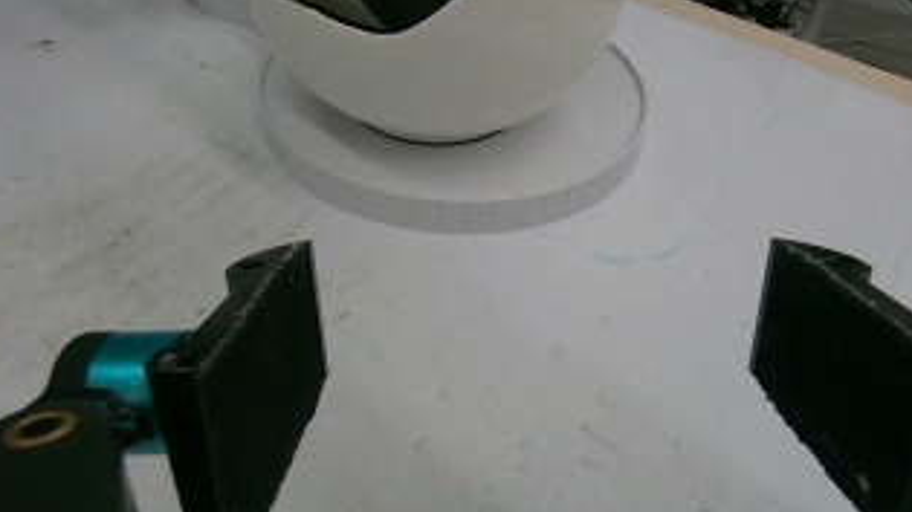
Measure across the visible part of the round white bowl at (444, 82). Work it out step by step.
Real size ~ 10.6 cm
Edges: (279, 54), (597, 54)
Size in the image = 597 - 279 = 318 px
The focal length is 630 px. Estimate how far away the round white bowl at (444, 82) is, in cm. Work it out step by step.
Distance = focal length * real size / size in the image = 630 * 10.6 / 318 = 21.0 cm
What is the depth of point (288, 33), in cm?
19.7
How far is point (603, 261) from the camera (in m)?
0.225
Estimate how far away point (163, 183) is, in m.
0.235
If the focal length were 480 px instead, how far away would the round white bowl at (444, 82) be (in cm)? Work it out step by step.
Distance = focal length * real size / size in the image = 480 * 10.6 / 318 = 16.0 cm
